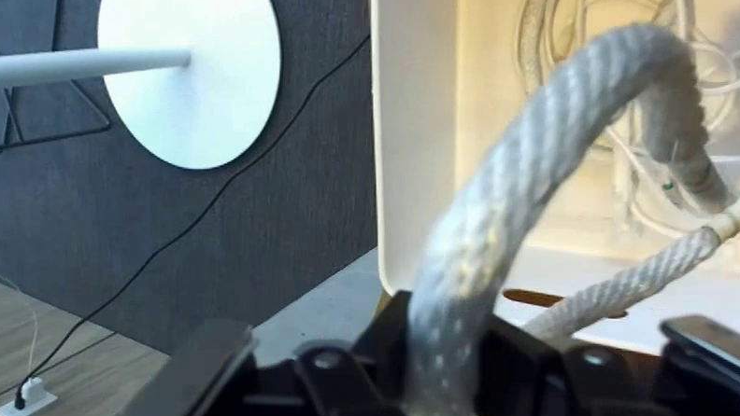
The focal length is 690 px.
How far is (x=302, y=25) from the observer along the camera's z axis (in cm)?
160.5

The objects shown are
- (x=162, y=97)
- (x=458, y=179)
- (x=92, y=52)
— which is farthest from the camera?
(x=162, y=97)

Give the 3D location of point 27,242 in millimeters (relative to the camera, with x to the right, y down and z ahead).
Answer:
(-1178, 115, 2263)

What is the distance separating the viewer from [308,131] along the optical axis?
1660 millimetres

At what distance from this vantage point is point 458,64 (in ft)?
2.25

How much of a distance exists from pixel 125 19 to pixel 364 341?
187.5 cm

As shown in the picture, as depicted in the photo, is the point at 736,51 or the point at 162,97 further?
the point at 162,97

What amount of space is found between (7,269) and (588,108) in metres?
2.59

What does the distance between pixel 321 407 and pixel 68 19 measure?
6.851 feet

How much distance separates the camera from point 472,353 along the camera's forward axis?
5.59 inches

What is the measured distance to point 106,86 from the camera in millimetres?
1908

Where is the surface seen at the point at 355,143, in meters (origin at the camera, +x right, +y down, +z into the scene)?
(-0.037, -0.150, 1.613)

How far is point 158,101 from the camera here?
72.13 inches

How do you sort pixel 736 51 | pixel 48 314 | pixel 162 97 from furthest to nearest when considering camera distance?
pixel 48 314, pixel 162 97, pixel 736 51

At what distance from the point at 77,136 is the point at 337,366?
211.1cm

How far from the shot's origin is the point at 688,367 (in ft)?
0.41

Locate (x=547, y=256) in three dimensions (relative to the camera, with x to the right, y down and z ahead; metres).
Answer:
(0.172, 0.048, 0.686)

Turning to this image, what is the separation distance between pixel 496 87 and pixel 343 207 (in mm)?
1009

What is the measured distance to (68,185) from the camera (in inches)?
82.51

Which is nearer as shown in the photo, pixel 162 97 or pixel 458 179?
pixel 458 179

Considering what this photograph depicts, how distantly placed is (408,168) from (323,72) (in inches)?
40.59

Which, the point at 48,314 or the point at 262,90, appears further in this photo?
the point at 48,314

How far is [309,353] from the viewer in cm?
12.3
